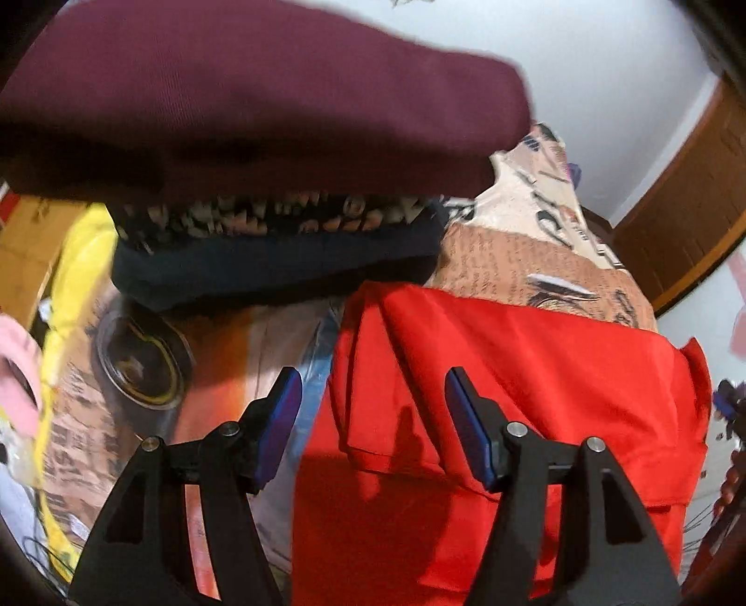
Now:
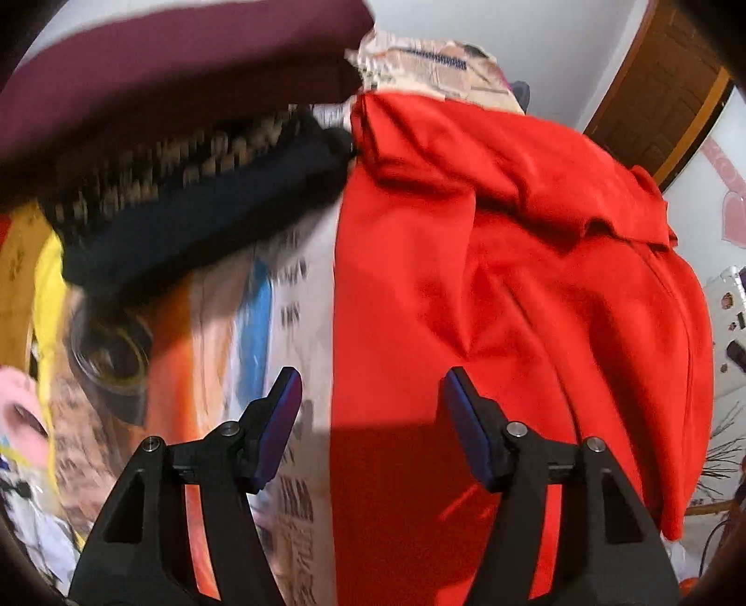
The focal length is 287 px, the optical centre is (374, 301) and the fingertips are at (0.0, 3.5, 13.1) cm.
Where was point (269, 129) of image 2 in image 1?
[407, 209]
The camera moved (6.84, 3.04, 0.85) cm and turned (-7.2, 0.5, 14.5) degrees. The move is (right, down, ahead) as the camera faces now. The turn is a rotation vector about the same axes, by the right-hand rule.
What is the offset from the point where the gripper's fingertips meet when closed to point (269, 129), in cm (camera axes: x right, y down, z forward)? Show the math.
Match in image 1: (407, 209)
Lens distortion: too large to triangulate
Estimated depth ≈ 15.1 cm
Right of the camera ≈ -6.7 cm
Down from the camera ≈ -11.0 cm
Offset = (right, down, depth) - fingertips = (-6.7, -11.0, 15.1) - (0.0, 3.5, 13.1) = (-6.7, -14.5, 2.0) cm
If I closed now, would that point be between the fingertips? no
